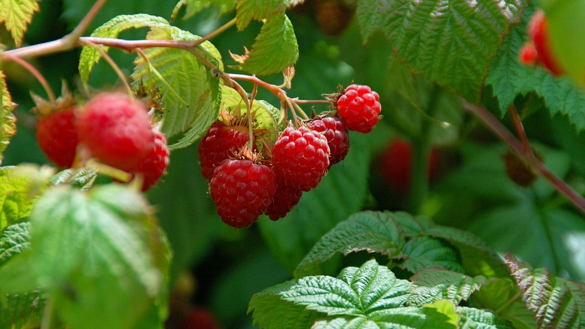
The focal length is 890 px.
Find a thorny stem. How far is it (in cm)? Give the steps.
Location: (35, 75)
Edges: (5, 54), (54, 103)
Size in pixels = sqrt((54 - 5)^2 + (103 - 54)^2) = 69 px
Real size ≈ 1.9 cm
Depth = focal length * real size / size in pixels = 890 * 1.9 / 69 = 24.5 cm
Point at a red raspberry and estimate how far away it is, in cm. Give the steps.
Location: (116, 130)
Edges: (90, 99), (141, 161)
Size in pixels = sqrt((141 - 90)^2 + (161 - 99)^2) = 80 px
Real size ≈ 1.9 cm
Depth = focal length * real size / size in pixels = 890 * 1.9 / 80 = 21.1 cm
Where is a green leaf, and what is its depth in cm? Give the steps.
Location: (183, 84)
Edges: (164, 27), (198, 138)
Size in pixels = sqrt((198 - 164)^2 + (138 - 27)^2) = 116 px
Real size ≈ 3.9 cm
Depth = focal length * real size / size in pixels = 890 * 3.9 / 116 = 29.9 cm
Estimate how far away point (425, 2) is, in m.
0.330
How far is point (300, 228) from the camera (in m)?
0.402
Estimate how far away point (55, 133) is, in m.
0.240
